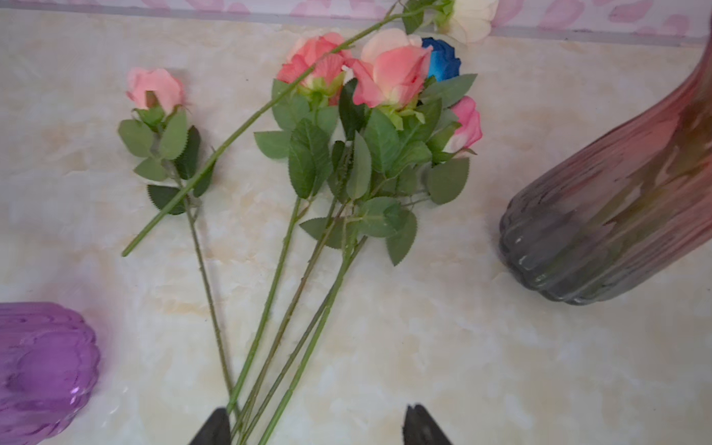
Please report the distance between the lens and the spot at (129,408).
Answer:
26.7 cm
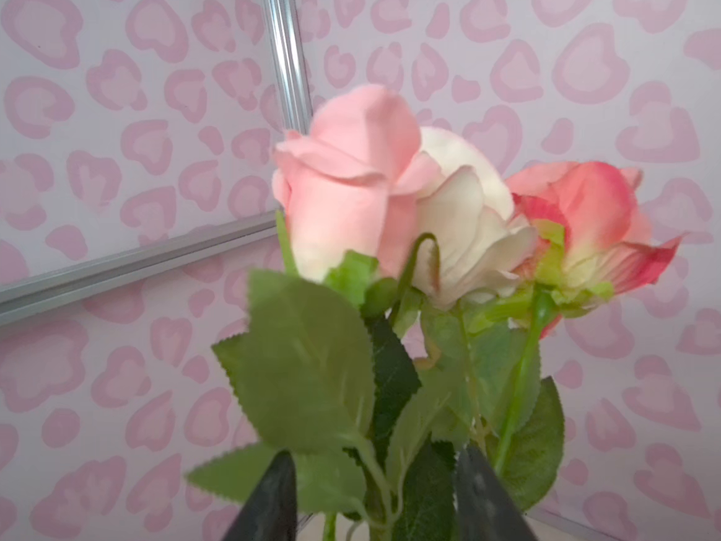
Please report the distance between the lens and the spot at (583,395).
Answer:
50.2 cm
